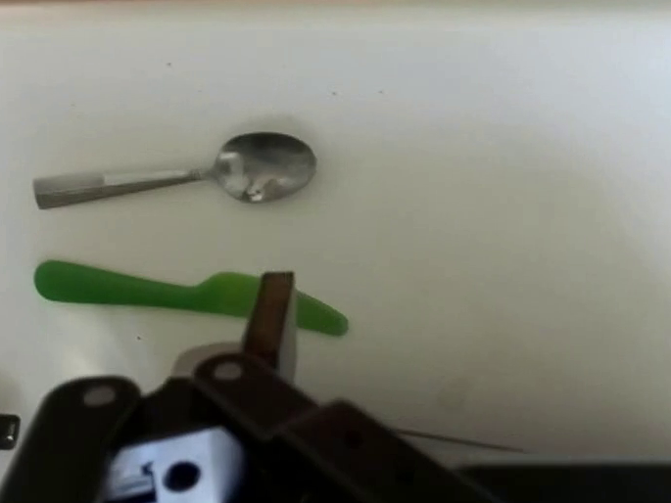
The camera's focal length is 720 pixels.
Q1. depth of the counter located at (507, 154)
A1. Approximately 0.328m.

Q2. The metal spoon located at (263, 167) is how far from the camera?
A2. Approximately 0.348m.

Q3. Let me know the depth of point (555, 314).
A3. Approximately 0.337m.

